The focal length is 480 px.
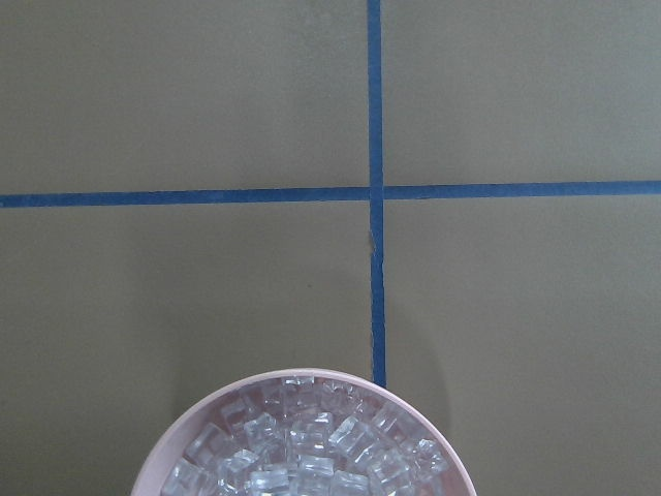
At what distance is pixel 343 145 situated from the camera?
36.2 cm

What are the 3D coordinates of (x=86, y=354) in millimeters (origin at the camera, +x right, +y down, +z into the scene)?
(-188, 83, 365)

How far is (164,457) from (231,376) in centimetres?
8.9

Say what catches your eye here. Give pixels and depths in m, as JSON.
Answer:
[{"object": "ice", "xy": [311, 445], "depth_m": 0.305}, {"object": "pink bowl", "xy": [301, 375], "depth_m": 0.263}]

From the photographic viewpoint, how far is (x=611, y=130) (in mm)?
356

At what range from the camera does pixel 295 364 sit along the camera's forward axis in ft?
1.18

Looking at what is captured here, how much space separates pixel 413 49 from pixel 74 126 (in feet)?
0.87

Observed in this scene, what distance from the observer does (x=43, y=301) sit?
1.204 feet

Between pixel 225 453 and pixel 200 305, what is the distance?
0.356 ft

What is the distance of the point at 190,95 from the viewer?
14.40 inches

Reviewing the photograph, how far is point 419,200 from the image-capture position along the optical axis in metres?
0.36

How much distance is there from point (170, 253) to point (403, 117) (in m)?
0.20

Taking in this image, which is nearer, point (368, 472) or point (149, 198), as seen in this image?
point (368, 472)

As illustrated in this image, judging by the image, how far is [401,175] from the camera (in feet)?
1.18

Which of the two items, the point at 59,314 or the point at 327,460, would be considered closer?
the point at 327,460

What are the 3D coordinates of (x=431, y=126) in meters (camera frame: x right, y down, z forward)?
(0.075, -0.090, 0.360)

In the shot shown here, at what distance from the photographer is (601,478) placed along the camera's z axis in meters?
0.35
